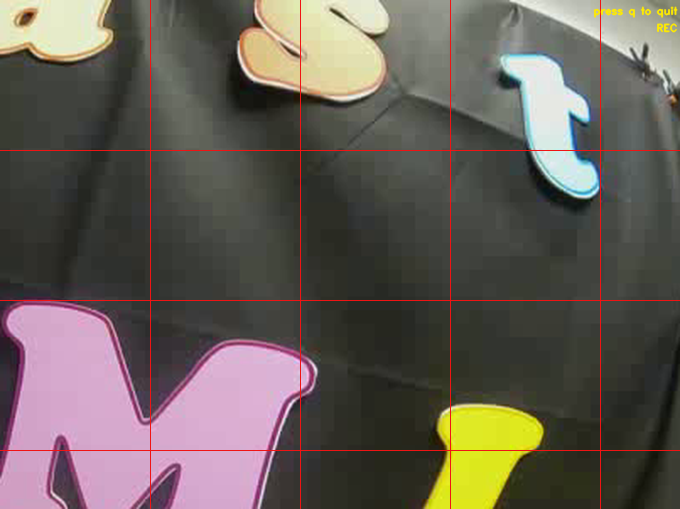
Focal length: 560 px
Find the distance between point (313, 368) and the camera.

24.1 in.

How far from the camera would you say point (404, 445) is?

24.7 in.

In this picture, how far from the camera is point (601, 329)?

29.5 in.

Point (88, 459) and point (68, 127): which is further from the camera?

Point (68, 127).

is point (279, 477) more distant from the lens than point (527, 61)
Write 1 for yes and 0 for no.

0

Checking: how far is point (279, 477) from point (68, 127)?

21.8 in.

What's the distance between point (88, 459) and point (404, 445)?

15.0 in.

